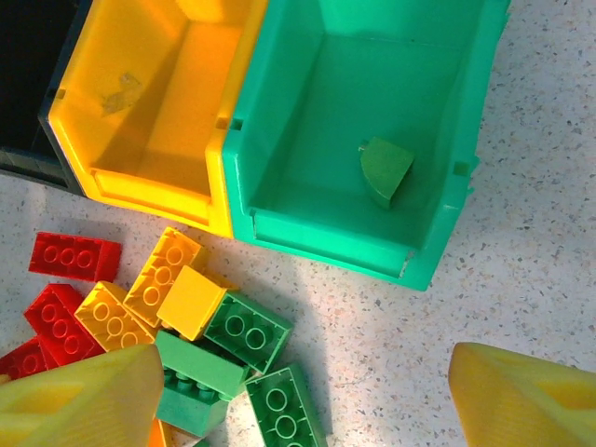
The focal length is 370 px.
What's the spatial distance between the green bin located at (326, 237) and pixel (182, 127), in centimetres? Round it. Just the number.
16
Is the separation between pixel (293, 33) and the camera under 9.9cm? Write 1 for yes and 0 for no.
0
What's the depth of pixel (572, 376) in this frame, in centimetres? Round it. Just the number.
7
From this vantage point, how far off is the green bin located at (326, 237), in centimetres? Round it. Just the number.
21
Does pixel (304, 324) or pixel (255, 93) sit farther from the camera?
pixel (304, 324)
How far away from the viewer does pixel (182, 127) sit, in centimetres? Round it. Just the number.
29
